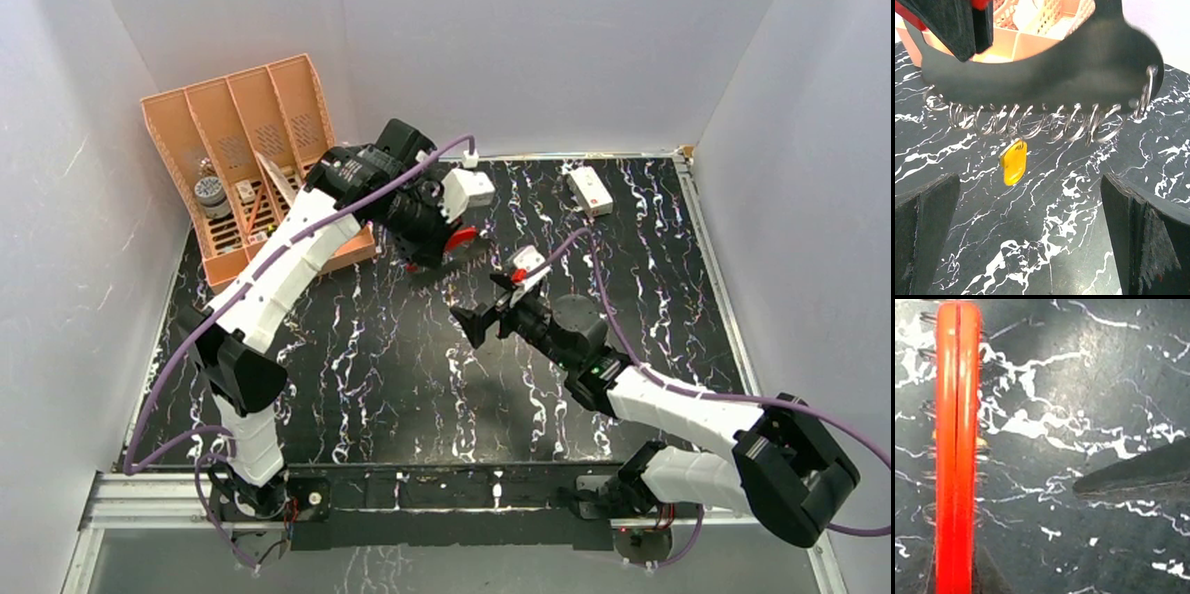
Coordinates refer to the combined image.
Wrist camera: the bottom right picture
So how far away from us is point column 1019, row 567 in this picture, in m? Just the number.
0.408
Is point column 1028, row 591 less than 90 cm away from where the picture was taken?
Yep.
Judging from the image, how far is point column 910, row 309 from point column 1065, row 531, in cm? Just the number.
19.7
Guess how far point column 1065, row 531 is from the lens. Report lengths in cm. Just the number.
41.1
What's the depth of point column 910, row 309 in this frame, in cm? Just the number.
35.9
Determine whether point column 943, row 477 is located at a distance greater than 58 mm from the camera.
Yep.
